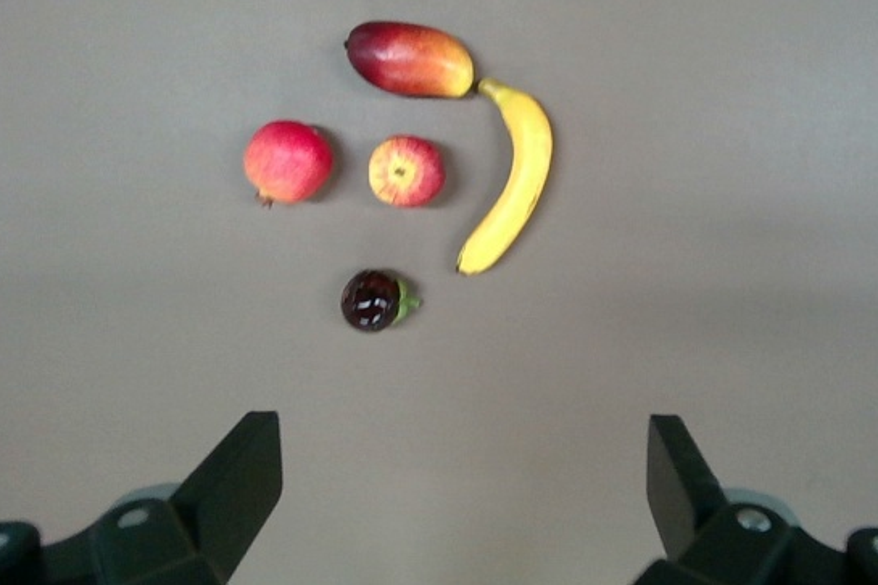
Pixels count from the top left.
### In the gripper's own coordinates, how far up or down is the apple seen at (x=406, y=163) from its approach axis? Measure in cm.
Go 7.0 centimeters up.

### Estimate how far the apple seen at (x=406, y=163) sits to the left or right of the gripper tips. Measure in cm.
It comes to 7.8 centimeters left.

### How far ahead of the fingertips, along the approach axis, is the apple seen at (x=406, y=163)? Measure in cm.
The apple seen at (x=406, y=163) is 41.1 centimeters ahead.

